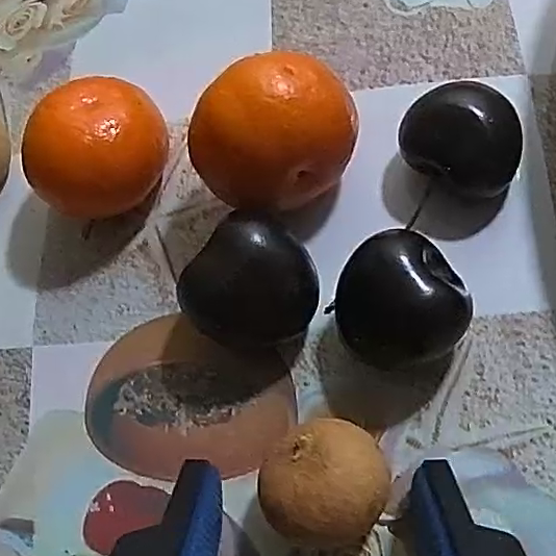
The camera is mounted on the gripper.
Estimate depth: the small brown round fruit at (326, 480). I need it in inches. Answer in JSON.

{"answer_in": 4.4}

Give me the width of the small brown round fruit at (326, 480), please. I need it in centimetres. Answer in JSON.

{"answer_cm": 2.3}

